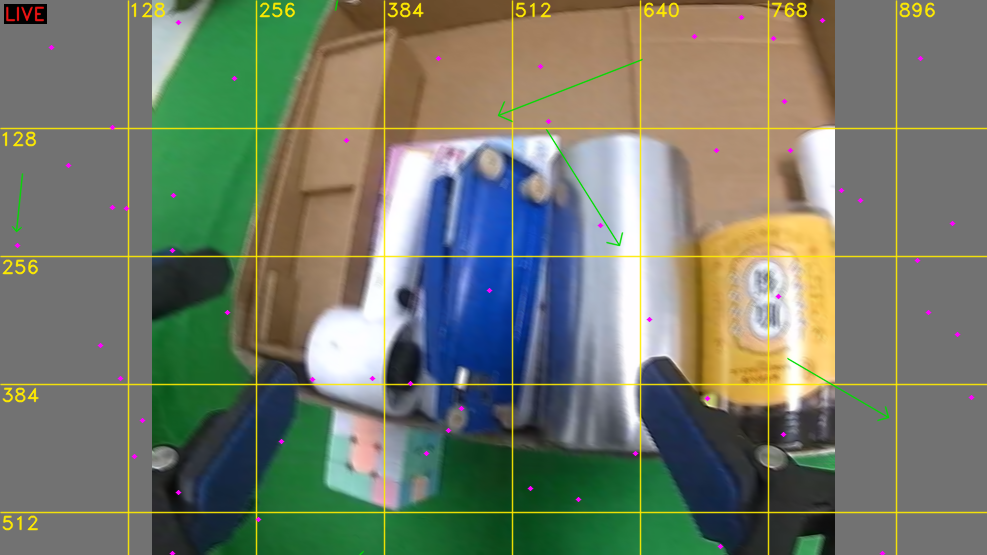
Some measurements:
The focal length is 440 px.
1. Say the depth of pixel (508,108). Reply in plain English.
Roughly 27.5 cm.
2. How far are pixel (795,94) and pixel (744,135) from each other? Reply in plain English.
I'd say 5.6 cm.
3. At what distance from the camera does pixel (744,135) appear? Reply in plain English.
Around 22.1 cm.
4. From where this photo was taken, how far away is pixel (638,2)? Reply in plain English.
I'd estimate 25.8 cm.
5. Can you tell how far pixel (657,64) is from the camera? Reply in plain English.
I'd estimate 24.7 cm.
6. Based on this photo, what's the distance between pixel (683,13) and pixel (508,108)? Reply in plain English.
Just about 14.6 cm.
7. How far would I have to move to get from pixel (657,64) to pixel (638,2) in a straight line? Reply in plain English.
I get 5.8 cm.
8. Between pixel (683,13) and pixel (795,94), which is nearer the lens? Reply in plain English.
Pixel (795,94) is nearer the lens.
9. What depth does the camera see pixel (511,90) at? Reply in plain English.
Close to 27.8 cm.
